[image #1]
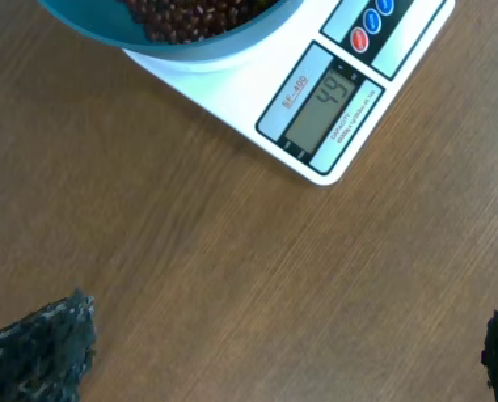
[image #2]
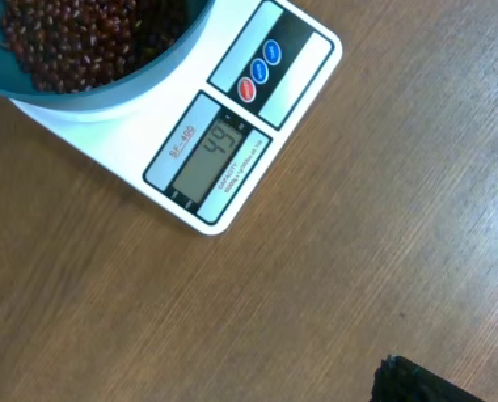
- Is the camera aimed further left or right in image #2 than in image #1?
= right
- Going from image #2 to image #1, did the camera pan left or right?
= left
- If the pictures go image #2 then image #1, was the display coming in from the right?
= no
